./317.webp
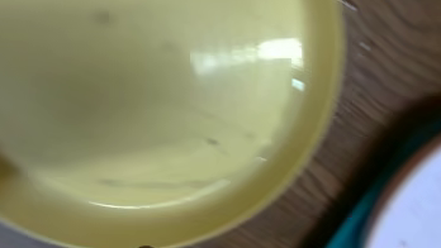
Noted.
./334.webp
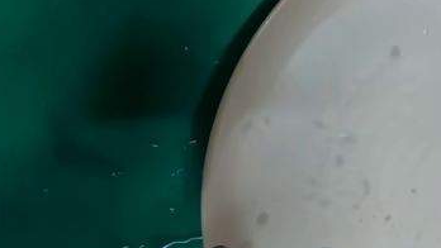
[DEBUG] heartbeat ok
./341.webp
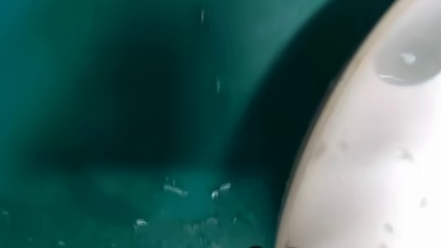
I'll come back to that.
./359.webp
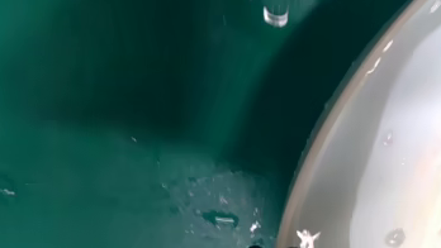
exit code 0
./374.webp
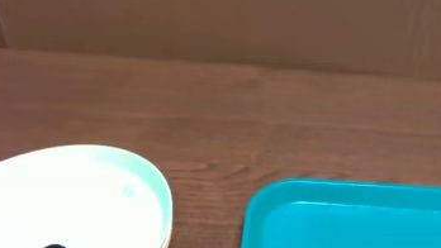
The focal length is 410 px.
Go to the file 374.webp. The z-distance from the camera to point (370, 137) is 445 millimeters.
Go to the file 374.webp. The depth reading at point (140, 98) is 526 millimeters.
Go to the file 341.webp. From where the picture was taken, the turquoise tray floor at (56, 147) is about 120 millimeters away.
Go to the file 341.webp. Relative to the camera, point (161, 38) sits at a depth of 115 millimeters.
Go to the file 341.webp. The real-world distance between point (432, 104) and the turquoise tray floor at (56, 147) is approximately 105 millimeters.
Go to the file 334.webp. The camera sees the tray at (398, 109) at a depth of 142 millimeters.
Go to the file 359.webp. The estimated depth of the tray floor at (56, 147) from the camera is 114 millimeters.
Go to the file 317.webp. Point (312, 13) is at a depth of 211 millimeters.
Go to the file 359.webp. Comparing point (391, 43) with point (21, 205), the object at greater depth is point (21, 205).
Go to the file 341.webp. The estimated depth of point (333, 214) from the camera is 109 millimeters.
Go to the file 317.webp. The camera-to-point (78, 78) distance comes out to 198 millimeters.
